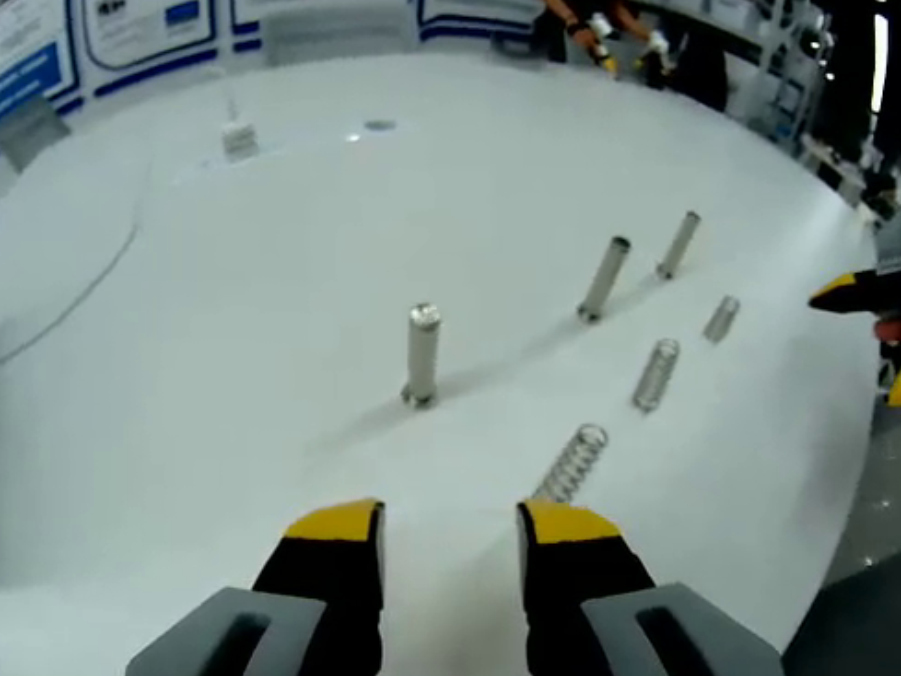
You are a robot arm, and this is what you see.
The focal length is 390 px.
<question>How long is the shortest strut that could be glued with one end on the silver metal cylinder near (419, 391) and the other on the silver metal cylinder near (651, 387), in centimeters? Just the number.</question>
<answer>10.7</answer>
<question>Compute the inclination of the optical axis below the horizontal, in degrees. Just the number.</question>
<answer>49</answer>
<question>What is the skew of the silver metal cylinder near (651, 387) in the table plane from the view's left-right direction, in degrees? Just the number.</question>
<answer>51</answer>
